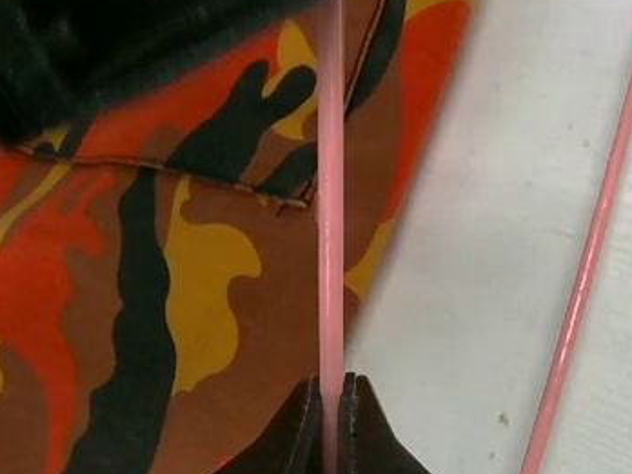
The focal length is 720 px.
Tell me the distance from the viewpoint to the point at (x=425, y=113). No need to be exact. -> 0.22 m
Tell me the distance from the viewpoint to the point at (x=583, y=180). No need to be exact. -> 0.20 m
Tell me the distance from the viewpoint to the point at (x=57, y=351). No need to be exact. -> 0.24 m
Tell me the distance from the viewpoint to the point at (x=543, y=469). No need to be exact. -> 0.18 m
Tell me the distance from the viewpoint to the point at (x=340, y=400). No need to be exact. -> 0.13 m
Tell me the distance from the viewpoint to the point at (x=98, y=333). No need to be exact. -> 0.24 m
